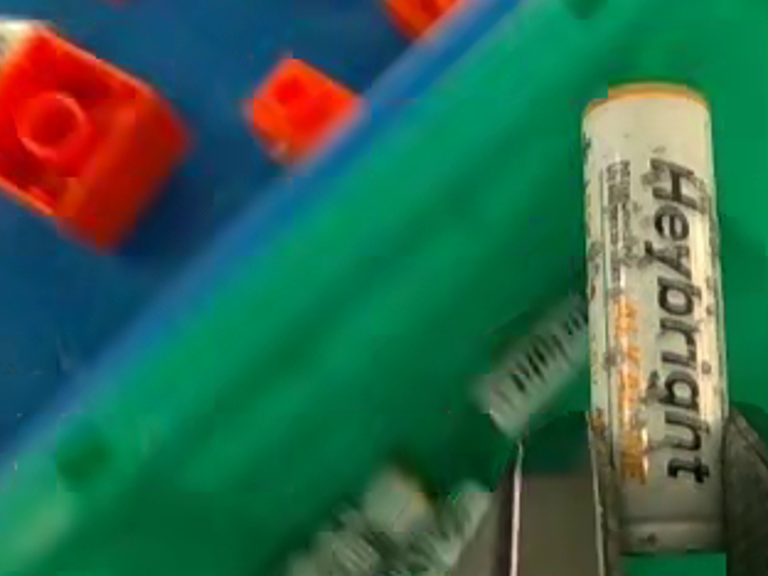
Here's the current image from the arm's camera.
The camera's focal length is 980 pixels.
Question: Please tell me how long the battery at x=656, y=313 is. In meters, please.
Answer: 0.05 meters

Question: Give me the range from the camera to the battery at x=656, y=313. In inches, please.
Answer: 4 inches

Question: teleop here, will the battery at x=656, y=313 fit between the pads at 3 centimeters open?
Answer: yes

